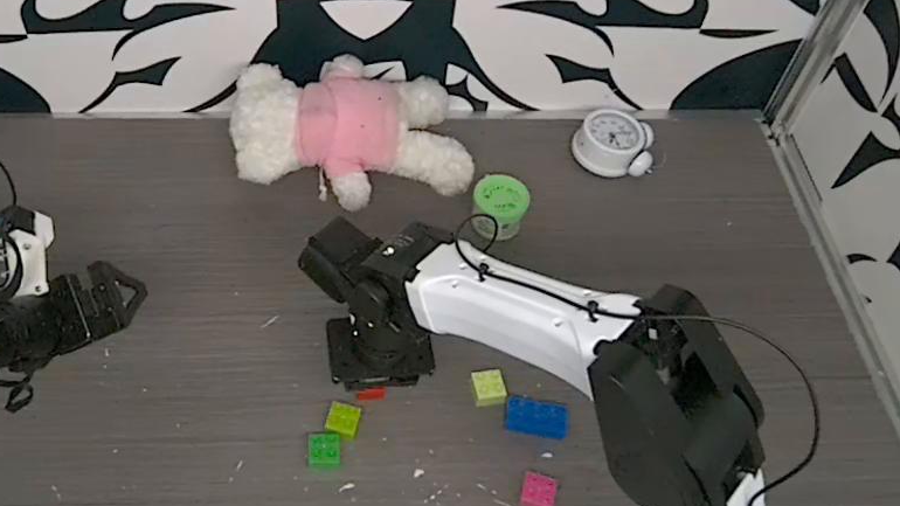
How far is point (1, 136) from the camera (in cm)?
121.3
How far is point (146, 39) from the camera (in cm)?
117.7
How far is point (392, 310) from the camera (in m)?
0.71
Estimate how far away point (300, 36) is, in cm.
116.9
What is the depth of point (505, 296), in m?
0.64
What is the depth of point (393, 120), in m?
1.11
